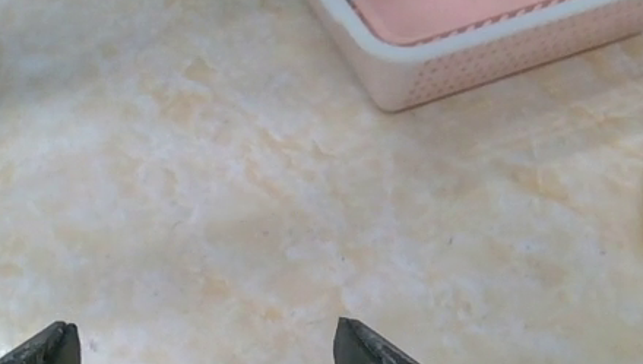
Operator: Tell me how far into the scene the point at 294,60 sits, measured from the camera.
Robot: Roughly 0.614 meters from the viewpoint.
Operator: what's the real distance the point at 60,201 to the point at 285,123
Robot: That's roughly 0.206 meters.
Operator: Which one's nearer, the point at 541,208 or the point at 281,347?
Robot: The point at 281,347 is closer to the camera.
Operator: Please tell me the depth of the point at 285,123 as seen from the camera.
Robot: Somewhere near 0.567 meters.
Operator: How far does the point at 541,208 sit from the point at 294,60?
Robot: Straight line: 0.255 meters.
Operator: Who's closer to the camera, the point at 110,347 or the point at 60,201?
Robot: The point at 110,347, by the look of it.
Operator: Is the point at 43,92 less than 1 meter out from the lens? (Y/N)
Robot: Y
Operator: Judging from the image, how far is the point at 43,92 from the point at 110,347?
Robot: Estimated: 0.275 meters.
